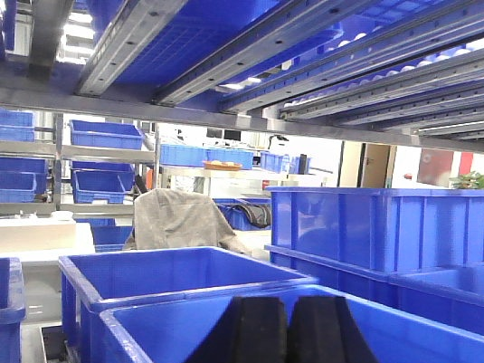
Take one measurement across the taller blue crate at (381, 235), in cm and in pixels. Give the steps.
Actual span ≈ 14.8 cm
Opposite edges: (381, 272), (382, 189)
Span in pixels = √((382 − 381)² + (272 − 189)²) = 83 px
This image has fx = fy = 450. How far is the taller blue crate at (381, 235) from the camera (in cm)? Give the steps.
Depth = focal length × actual span ÷ span in pixels = 450 × 14.8 ÷ 83 = 80.2 cm
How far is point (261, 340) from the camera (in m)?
0.096
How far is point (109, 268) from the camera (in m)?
0.966
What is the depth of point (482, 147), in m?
1.505
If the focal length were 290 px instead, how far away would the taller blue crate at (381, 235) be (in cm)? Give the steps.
Depth = focal length × actual span ÷ span in pixels = 290 × 14.8 ÷ 83 = 51.7 cm
